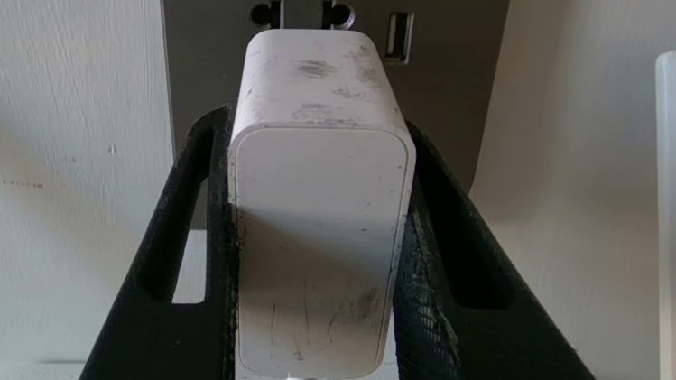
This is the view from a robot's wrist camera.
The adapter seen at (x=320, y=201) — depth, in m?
0.093
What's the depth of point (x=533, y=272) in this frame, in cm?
19.6
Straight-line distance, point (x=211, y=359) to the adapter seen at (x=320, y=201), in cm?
3.1
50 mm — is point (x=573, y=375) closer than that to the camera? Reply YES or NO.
NO
